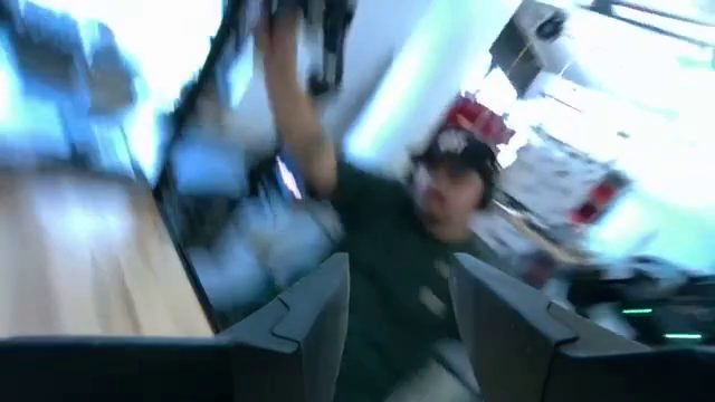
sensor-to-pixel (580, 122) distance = 8.8 feet
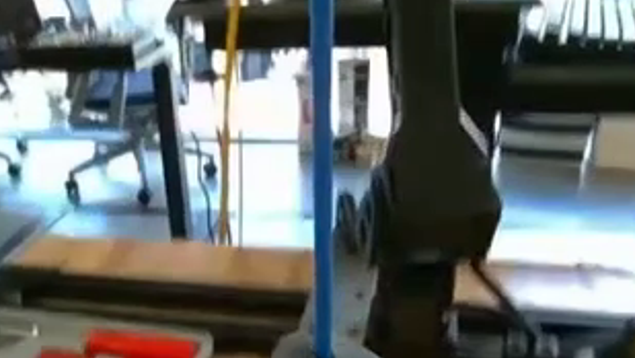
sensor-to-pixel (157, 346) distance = 1.2 feet
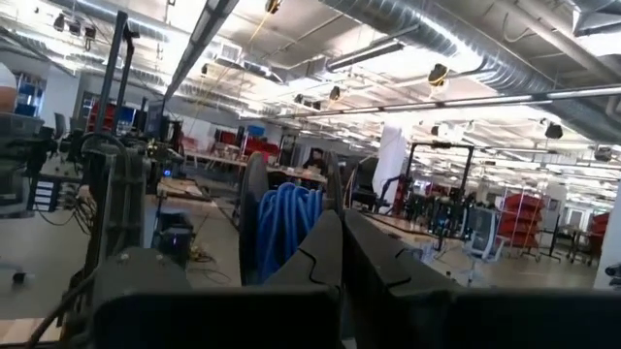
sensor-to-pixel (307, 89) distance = 18.7 feet
